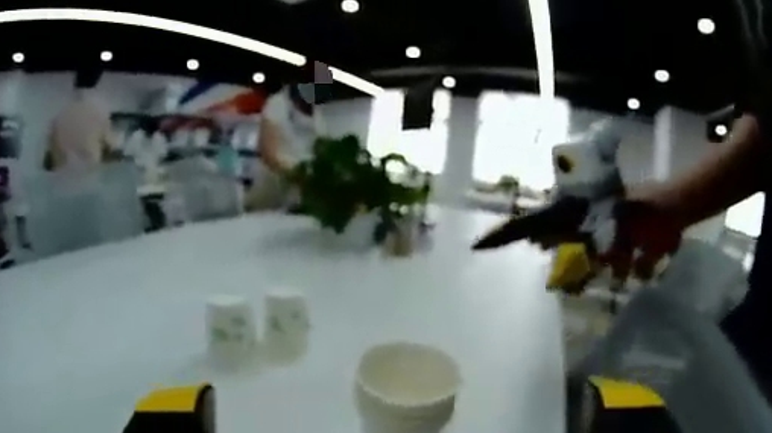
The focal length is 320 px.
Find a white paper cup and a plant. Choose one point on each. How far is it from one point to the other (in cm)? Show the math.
White paper cup: at (287, 315), depth ≈ 36.7 cm
Plant: at (345, 183), depth ≈ 77.6 cm
Gap in the image plane ≈ 24.0 cm
Depth gap = 77.6 − 36.7 = 40.9 cm
Total distance = √(gap in the image plane² + depth gap²) = √(24.0² + 40.9²) = 47.4 cm
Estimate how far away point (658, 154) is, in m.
3.594
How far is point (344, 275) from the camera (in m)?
0.693
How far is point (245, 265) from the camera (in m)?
0.697
